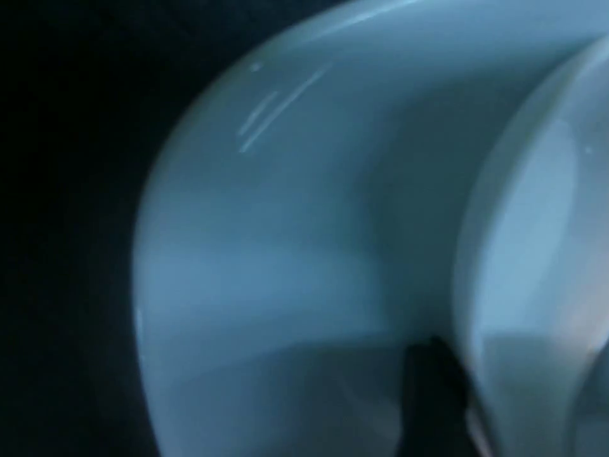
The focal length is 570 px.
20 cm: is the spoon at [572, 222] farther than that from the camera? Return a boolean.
false

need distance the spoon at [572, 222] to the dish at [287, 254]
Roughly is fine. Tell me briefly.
Estimated: 7 cm.

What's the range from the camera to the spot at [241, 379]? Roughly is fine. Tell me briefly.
13 cm or so.

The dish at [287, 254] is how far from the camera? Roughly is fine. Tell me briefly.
Maybe 12 cm.

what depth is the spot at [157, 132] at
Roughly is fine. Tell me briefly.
It's roughly 11 cm from the lens.

